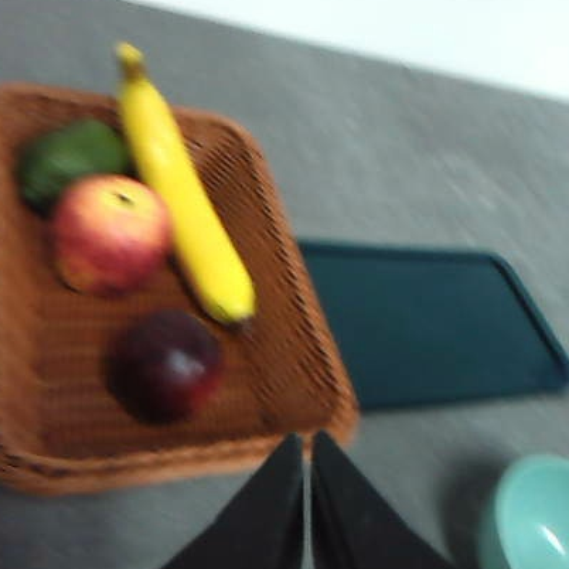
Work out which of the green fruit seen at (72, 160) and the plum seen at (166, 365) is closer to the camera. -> The plum.
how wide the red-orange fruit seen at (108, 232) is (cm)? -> 6.7 cm.
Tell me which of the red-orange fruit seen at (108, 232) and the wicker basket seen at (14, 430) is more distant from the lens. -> The red-orange fruit.
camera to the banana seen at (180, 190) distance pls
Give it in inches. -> 17.1 in.
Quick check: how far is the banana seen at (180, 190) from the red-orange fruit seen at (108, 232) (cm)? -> 8.0 cm.
